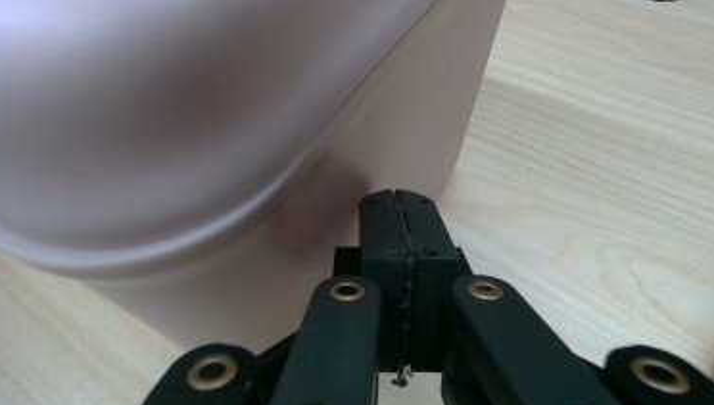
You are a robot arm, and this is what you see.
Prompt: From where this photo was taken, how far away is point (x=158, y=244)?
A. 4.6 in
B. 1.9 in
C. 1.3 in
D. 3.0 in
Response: D.

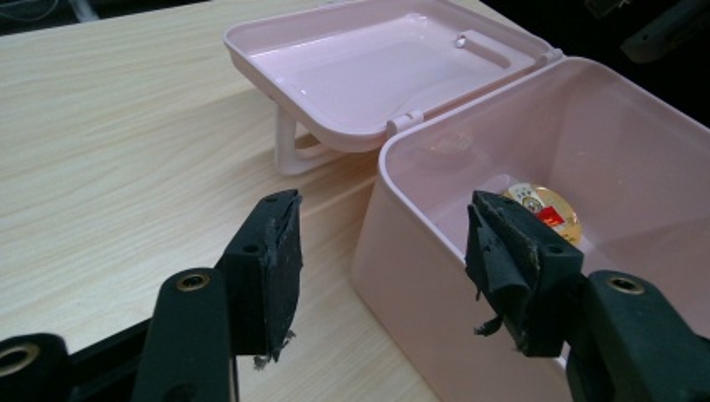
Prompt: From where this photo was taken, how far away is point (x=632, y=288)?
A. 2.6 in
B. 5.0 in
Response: A.

